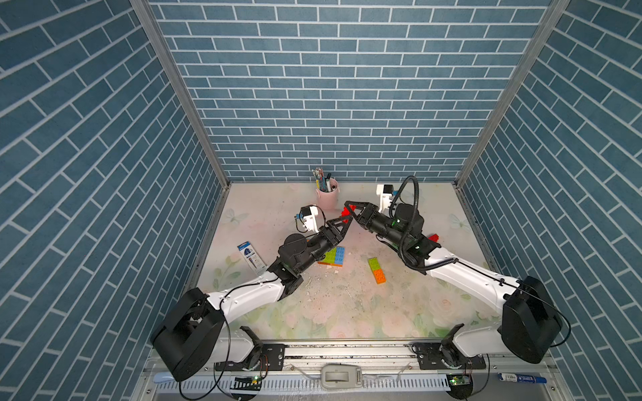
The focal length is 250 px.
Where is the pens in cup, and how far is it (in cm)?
(322, 182), 103.6 cm
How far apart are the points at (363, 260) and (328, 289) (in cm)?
17.8
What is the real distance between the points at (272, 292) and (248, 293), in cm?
6.4
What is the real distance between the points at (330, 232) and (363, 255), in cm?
36.1
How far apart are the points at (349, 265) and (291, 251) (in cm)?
42.4
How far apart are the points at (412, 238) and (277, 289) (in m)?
0.346
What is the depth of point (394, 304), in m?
0.863
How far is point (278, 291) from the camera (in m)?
0.584
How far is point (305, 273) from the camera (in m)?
0.928
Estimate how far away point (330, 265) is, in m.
0.950
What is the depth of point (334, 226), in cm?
67.8
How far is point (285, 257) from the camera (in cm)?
57.9
